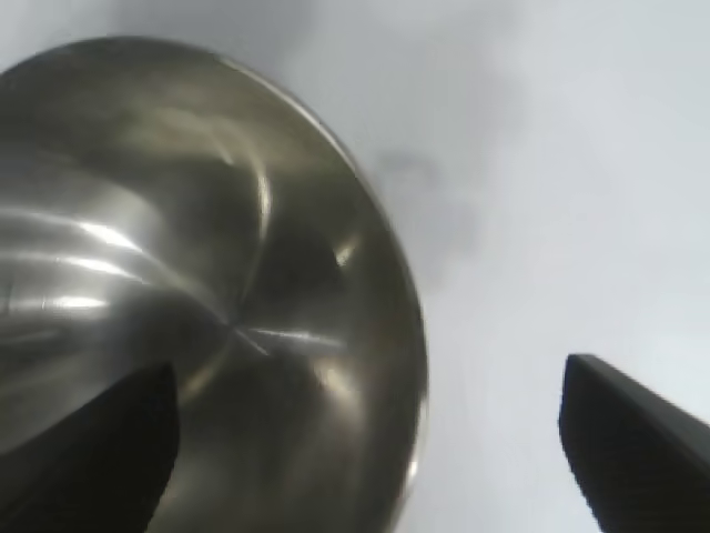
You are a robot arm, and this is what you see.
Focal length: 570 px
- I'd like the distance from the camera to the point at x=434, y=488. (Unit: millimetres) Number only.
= 265
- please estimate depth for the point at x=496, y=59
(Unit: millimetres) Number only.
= 260
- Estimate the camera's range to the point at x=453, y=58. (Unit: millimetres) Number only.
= 264
